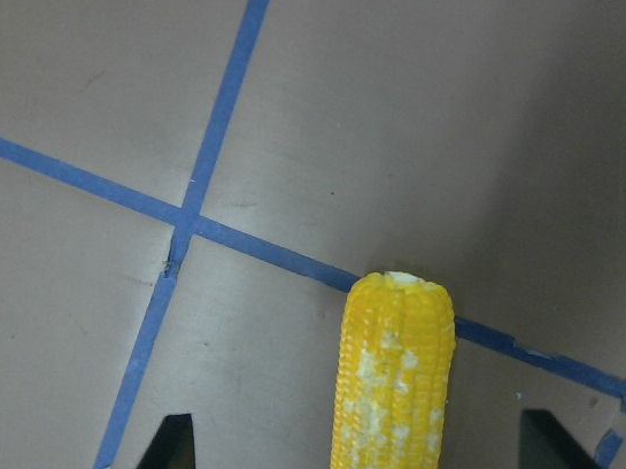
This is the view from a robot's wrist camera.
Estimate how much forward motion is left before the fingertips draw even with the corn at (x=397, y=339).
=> 0.065 metres
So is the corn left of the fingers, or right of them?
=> right
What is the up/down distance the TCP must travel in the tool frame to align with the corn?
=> up: 0.006 metres
